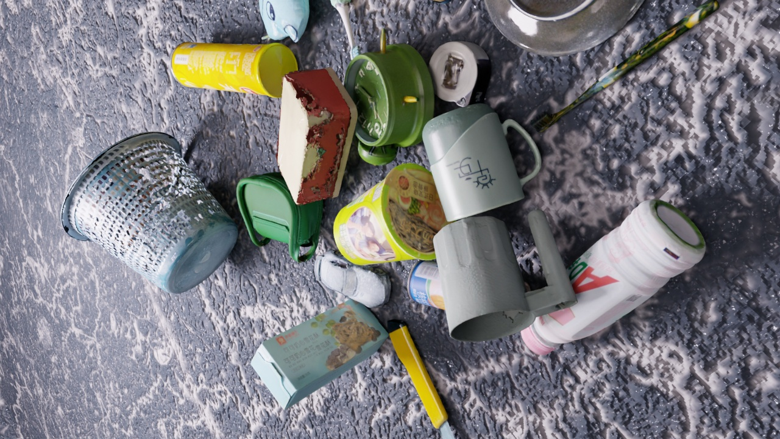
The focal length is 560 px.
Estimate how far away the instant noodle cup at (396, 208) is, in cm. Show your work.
Edges: (333, 221), (447, 221)
True size: about 13.5 cm
Size in the image = 447 - 333 = 114 px
Distance = focal length * true size / size in the image = 560 * 13.5 / 114 = 66.3 cm
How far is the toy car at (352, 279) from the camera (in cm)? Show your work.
Edges: (314, 266), (390, 294)
True size: about 11.2 cm
Size in the image = sqrt((390 - 314)^2 + (294 - 266)^2) = 81 px
Distance = focal length * true size / size in the image = 560 * 11.2 / 81 = 77.4 cm
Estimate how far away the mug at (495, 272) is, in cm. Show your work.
Edges: (441, 286), (563, 264)
True size: about 12.3 cm
Size in the image = sqrt((563 - 441)^2 + (286 - 264)^2) = 124 px
Distance = focal length * true size / size in the image = 560 * 12.3 / 124 = 55.5 cm
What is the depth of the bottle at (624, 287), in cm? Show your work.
Edges: (522, 340), (689, 218)
True size: about 19.8 cm
Size in the image = sqrt((689 - 522)^2 + (340 - 218)^2) = 207 px
Distance = focal length * true size / size in the image = 560 * 19.8 / 207 = 53.6 cm
